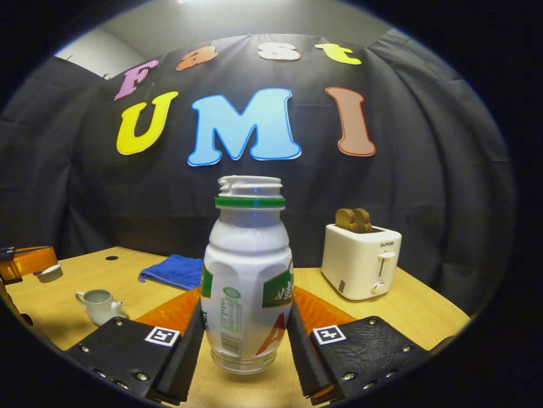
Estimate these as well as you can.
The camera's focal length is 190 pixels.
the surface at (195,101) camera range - 52 centimeters
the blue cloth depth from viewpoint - 41 centimeters
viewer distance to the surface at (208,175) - 53 centimeters
